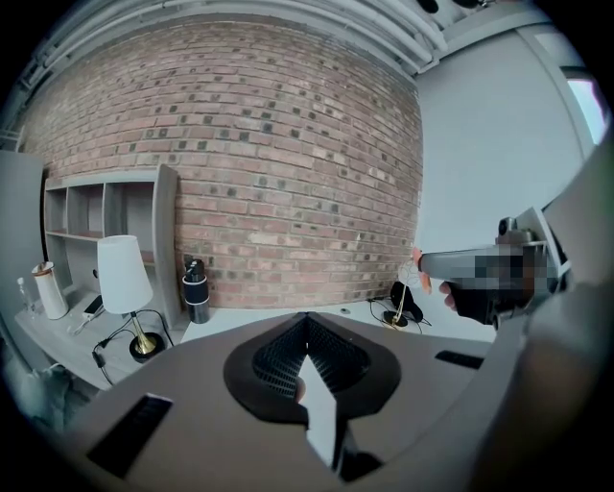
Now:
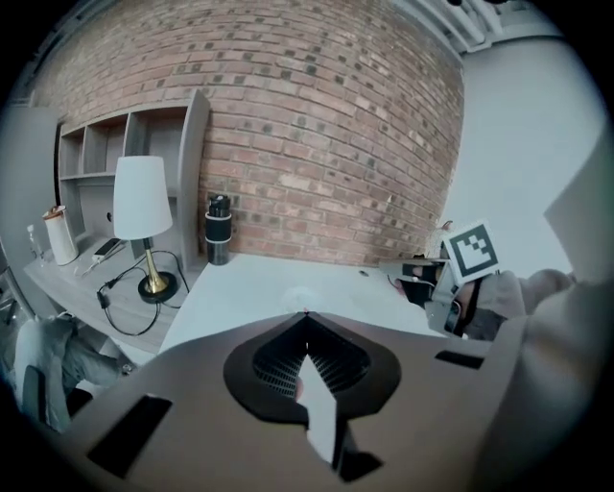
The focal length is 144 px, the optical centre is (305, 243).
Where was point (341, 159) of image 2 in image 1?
[305, 211]
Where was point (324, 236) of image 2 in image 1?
[300, 283]
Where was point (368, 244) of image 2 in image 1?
[345, 282]
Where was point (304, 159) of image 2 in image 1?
[269, 216]
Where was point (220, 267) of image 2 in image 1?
[202, 325]
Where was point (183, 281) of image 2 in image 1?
[169, 340]
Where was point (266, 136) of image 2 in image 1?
[231, 200]
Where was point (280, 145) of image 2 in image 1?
[246, 206]
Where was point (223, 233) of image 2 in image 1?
[201, 293]
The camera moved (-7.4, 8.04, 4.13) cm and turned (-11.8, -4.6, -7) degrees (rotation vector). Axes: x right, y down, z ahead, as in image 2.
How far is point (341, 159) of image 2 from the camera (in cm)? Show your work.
Match in image 1: (305, 211)
Lens distortion: too large to triangulate
Depth ≈ 53.1 cm
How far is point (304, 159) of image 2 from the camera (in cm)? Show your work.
Match in image 1: (269, 216)
Lens distortion: too large to triangulate
Depth ≈ 50.6 cm
